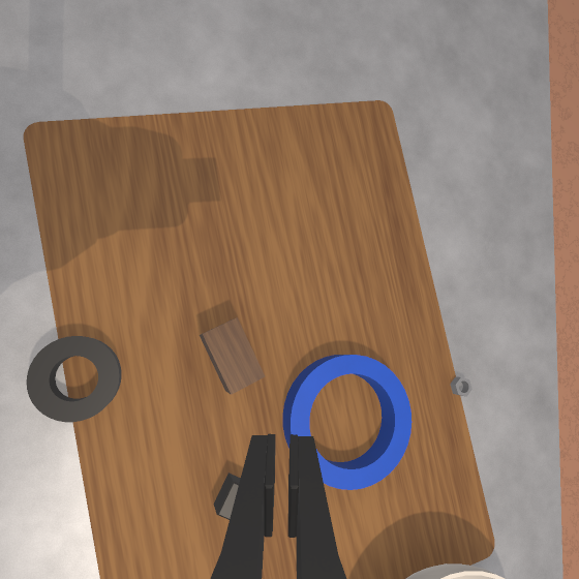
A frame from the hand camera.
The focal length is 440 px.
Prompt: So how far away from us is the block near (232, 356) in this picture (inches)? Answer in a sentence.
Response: It's about 13.2 inches away.

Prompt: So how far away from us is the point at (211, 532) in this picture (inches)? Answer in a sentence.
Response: It's about 13.6 inches away.

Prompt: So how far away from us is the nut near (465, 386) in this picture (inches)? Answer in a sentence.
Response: It's about 16.5 inches away.

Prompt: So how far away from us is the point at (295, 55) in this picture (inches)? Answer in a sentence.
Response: It's about 16.6 inches away.

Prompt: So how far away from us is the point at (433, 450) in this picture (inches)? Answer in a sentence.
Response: It's about 16.0 inches away.

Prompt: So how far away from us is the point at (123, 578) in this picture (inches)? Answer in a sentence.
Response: It's about 12.8 inches away.

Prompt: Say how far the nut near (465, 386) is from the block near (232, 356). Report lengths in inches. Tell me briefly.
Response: ~9.0 inches

